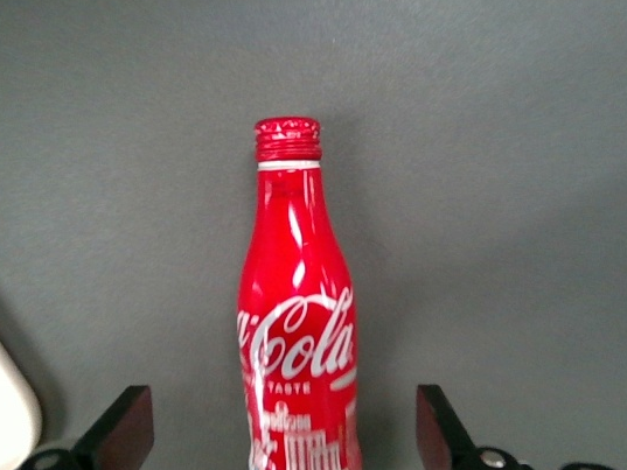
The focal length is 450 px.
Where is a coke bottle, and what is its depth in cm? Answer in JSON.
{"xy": [297, 345], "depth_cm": 16.3}
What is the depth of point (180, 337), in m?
0.221
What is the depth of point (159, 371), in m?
0.223
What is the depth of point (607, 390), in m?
0.220
